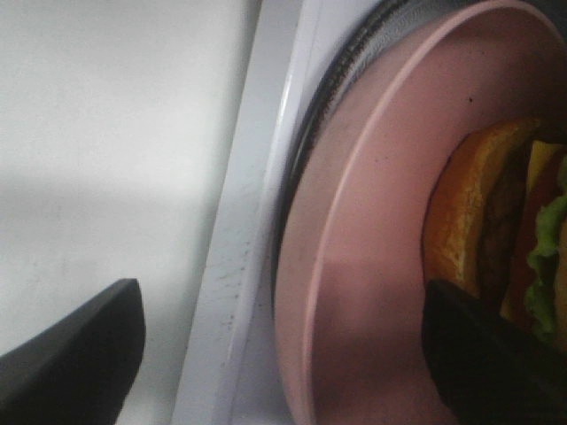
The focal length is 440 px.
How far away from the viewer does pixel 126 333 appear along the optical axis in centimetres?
10.6

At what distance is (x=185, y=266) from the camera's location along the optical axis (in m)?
0.196

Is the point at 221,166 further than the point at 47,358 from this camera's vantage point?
Yes

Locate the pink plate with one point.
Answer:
[372, 266]

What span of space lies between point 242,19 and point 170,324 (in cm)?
13.8

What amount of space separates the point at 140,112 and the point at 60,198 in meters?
0.044

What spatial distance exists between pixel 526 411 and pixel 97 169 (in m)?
0.152

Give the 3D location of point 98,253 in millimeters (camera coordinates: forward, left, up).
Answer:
(173, 72, -23)

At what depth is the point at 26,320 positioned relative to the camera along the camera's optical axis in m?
0.161

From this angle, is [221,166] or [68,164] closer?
[68,164]

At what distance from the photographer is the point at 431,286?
0.384ft

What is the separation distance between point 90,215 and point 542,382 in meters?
0.152

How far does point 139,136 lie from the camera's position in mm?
175

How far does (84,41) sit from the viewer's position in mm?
158

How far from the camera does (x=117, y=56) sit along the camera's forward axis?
0.165 m

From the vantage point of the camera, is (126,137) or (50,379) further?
(126,137)

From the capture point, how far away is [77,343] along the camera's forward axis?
0.084 meters

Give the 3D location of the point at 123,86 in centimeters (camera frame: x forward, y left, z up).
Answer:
(16.9, 6.1, 4.1)

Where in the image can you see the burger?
[483,221]
